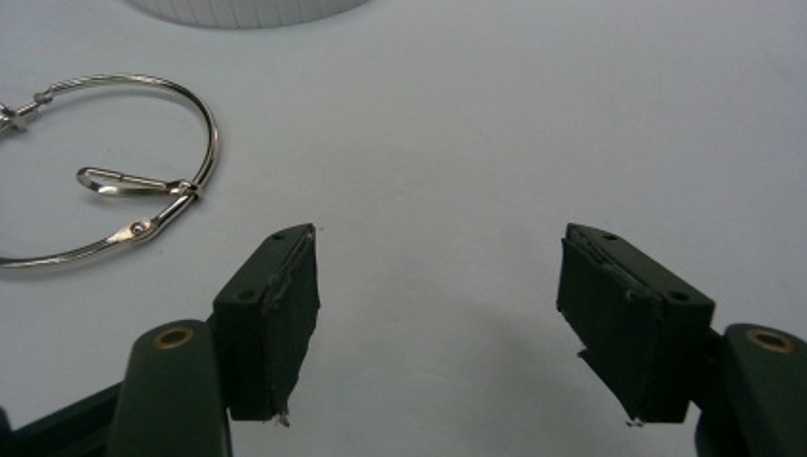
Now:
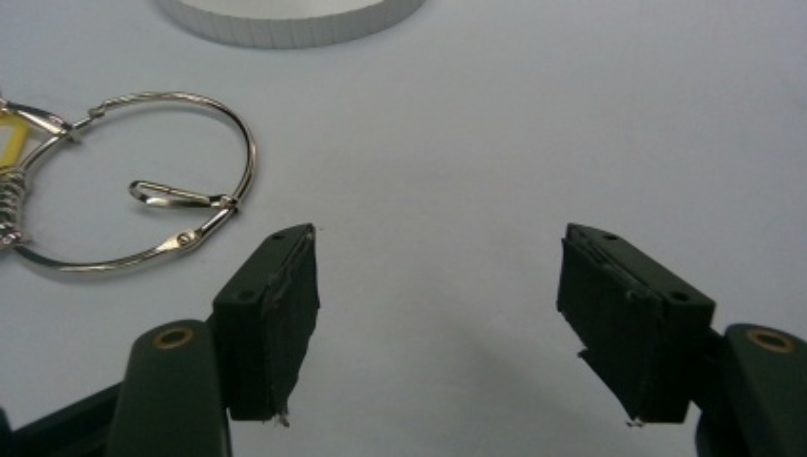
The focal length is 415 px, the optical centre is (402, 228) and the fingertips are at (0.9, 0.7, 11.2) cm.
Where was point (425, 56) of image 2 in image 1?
[400, 35]
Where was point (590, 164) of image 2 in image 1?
[582, 152]
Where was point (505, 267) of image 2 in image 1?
[496, 260]
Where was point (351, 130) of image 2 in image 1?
[321, 112]
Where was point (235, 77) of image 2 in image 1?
[196, 58]
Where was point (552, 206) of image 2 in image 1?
[544, 196]
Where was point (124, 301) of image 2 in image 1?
[74, 297]
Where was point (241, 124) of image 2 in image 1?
[202, 107]
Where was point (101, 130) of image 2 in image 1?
[50, 116]
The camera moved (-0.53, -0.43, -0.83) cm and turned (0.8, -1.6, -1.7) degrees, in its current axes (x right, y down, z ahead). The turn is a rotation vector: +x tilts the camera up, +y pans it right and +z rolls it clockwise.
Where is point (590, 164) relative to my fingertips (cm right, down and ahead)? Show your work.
In image 1: (582, 152)
Lens distortion: small
Corrected for the turn = (582, 152) rotated by (-0.8, 1.6, 1.7) degrees = (598, 163)
Disparity in x = 598 - 590 = 8 px, too small to triangulate
Estimated depth ~ 17.3 cm
Right of the camera = (x - centre x) * depth / focal length = (590 - 402) * 17.3 / 415 = 7.8 cm
Down from the camera = (y - centre y) * depth / focal length = (164 - 228) * 17.3 / 415 = -2.7 cm
From the fingertips = (right, down, depth) - fingertips = (7.8, -2.7, 17.3) - (0.9, 0.7, 11.2) = (6.9, -3.4, 6.1) cm
Between the fingers? no
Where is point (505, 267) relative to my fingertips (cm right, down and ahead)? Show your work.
In image 1: (496, 260)
Lens distortion: small
Corrected for the turn = (496, 260) rotated by (-0.8, 1.6, 1.7) degrees = (507, 269)
Disparity in x = 507 - 505 = 2 px, too small to triangulate
Estimated depth ~ 14.5 cm
Right of the camera = (x - centre x) * depth / focal length = (505 - 402) * 14.5 / 415 = 3.6 cm
Down from the camera = (y - centre y) * depth / focal length = (267 - 228) * 14.5 / 415 = 1.4 cm
From the fingertips = (right, down, depth) - fingertips = (3.6, 1.4, 14.5) - (0.9, 0.7, 11.2) = (2.7, 0.7, 3.3) cm
Between the fingers? no
